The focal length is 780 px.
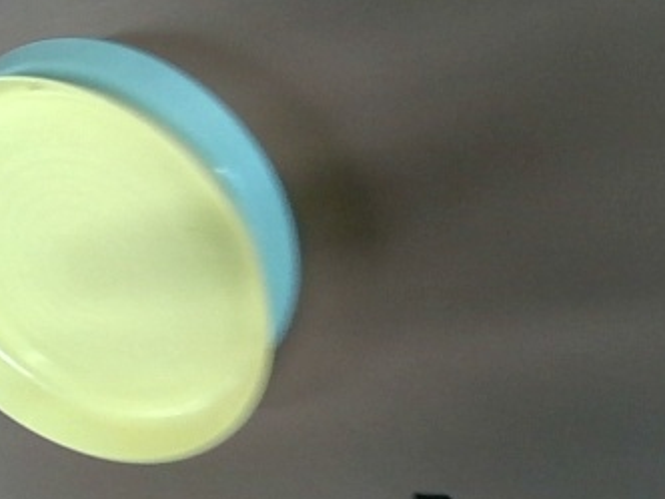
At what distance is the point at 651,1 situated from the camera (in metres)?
0.250

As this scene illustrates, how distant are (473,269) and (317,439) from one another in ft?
0.398

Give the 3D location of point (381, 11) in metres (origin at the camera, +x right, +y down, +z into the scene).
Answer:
(0.017, -0.084, 0.274)

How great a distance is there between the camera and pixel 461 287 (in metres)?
0.315

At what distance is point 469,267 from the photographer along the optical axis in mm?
310

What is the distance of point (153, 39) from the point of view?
0.303 m

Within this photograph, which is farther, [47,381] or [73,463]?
[73,463]

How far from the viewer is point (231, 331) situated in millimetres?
307

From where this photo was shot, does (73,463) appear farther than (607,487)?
Yes

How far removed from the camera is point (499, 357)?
32.4 cm

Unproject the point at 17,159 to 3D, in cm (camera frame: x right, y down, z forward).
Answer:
(-12.6, -3.6, 29.5)

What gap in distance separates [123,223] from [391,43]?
123 mm

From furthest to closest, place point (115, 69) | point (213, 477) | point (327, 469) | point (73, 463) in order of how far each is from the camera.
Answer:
1. point (73, 463)
2. point (213, 477)
3. point (327, 469)
4. point (115, 69)

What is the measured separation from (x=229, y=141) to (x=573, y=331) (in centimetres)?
15.1

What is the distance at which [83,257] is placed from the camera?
1.026 feet

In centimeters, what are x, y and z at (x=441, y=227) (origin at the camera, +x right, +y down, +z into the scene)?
(4.1, -0.9, 30.6)

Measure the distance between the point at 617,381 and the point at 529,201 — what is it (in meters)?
0.081

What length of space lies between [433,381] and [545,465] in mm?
58

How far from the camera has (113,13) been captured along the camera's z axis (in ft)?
0.994

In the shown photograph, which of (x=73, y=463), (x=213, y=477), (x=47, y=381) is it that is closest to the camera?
(x=47, y=381)

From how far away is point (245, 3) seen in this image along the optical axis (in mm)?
287

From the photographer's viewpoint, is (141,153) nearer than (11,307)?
Yes

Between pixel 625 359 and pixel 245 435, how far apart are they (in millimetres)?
179
